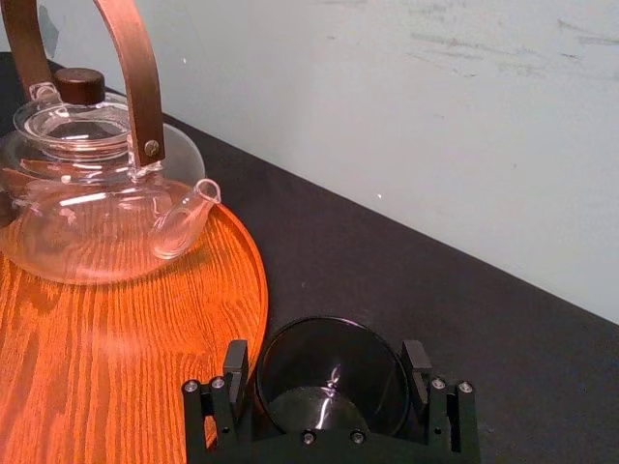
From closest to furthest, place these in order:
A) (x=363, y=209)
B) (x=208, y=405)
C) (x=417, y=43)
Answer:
(x=208, y=405) < (x=417, y=43) < (x=363, y=209)

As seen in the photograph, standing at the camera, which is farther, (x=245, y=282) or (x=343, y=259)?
(x=343, y=259)

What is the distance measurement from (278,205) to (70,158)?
0.608ft

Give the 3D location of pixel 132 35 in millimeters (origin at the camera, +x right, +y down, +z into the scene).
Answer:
(-88, -100, 185)

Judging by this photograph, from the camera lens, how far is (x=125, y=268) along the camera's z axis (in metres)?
0.240

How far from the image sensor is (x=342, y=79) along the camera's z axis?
0.353 m

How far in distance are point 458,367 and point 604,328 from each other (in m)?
0.138

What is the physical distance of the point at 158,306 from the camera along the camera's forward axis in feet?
0.801

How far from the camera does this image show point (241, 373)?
0.524 ft

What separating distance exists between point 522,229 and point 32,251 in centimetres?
35.3

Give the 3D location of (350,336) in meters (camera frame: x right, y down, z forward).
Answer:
(0.019, 0.048, 0.183)

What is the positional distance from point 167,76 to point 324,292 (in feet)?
1.270

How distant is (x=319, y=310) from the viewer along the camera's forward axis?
26.5 centimetres

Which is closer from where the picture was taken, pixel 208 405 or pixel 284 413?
pixel 208 405

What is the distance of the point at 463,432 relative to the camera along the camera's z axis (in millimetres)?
139

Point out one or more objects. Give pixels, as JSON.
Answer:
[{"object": "glass", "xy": [329, 372]}]

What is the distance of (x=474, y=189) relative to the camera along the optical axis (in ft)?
1.060

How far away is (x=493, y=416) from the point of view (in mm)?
216
